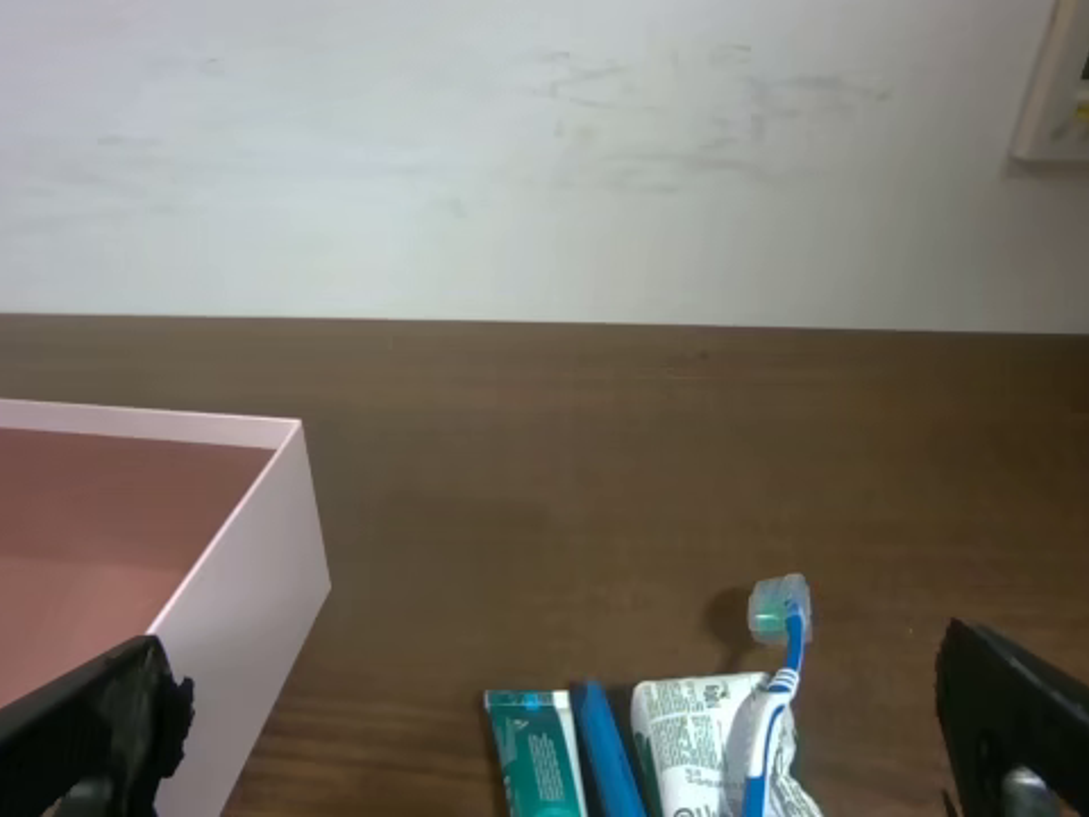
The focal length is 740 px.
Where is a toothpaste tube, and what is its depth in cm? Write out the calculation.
Location: (529, 716)
Opposite edges: (500, 758), (574, 748)
Apparent size = √((574 - 500)² + (758 - 748)²) = 75 px
Real size ≈ 2.6 cm
Distance = focal length · real size / apparent size = 740 · 2.6 / 75 = 25.7 cm
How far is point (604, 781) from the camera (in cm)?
24.5
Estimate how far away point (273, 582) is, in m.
0.293
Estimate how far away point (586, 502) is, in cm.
41.0
